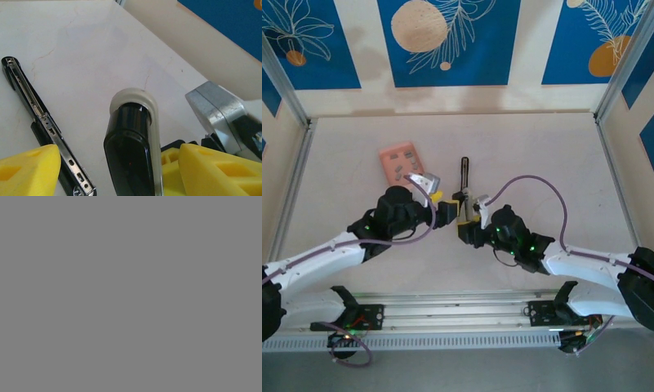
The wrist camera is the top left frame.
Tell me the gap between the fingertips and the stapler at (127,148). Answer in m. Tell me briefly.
Measured from the fingertips, the stapler at (127,148) is 0.009 metres away.

